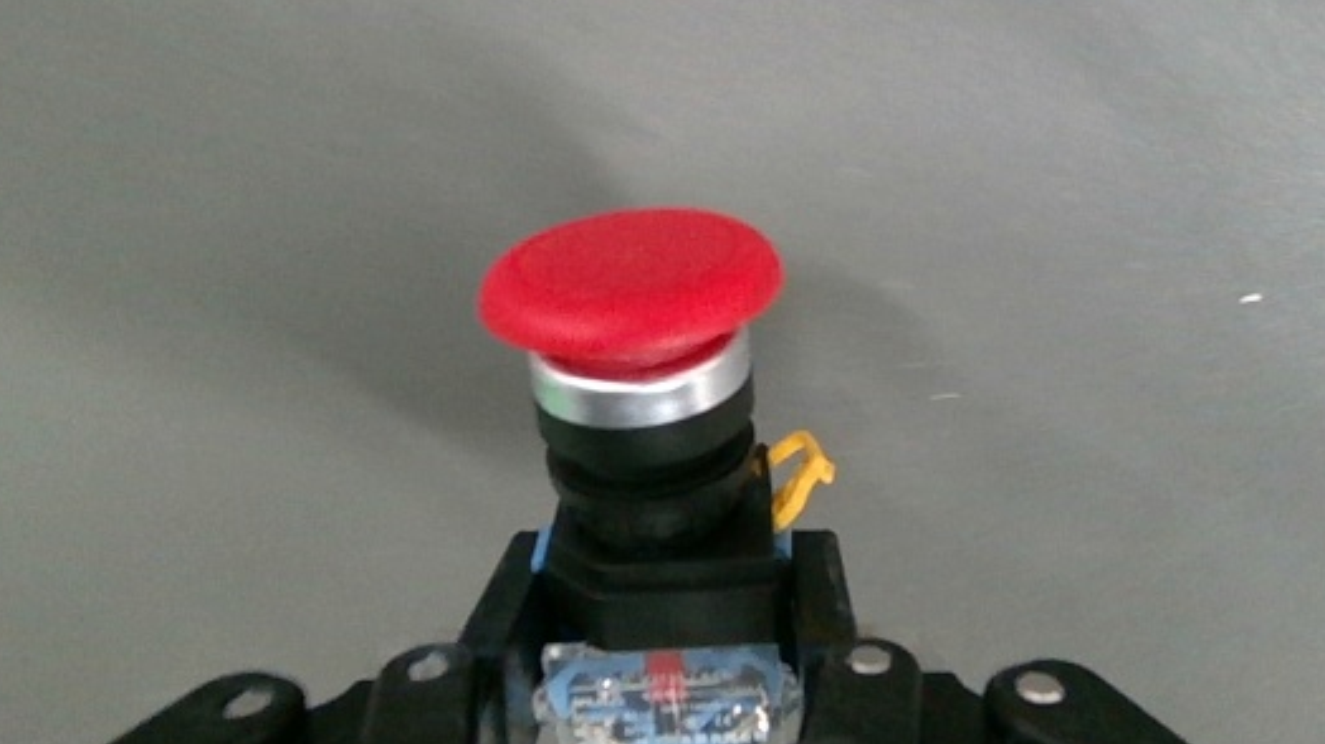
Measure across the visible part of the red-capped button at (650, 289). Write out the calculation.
True size ≈ 3.8 cm
Opposite edges: (482, 314), (780, 271)
Size in pixels = sqrt((780 - 482)^2 + (314 - 271)^2) = 301 px
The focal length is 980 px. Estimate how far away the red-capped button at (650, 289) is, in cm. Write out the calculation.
Depth = focal length * true size / size in pixels = 980 * 3.8 / 301 = 12.4 cm
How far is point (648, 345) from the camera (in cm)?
11.5
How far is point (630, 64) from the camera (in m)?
0.179
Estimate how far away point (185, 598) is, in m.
0.235
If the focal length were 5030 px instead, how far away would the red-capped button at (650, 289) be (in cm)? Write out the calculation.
Depth = focal length * true size / size in pixels = 5030 * 3.8 / 301 = 63.5 cm
